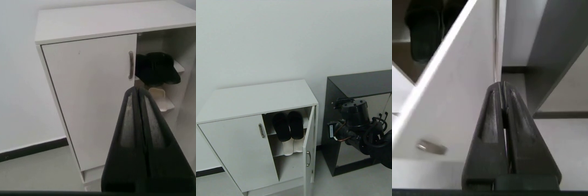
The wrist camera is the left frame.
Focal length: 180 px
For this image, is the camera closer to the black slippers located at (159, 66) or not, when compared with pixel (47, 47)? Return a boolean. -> False
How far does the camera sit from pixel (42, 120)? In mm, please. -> 896 mm.
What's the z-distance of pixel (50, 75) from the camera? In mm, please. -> 451 mm.
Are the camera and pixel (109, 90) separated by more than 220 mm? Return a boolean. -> True
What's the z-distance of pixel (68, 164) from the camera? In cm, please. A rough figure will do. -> 96 cm.
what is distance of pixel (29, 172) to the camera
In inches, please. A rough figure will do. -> 37 in.
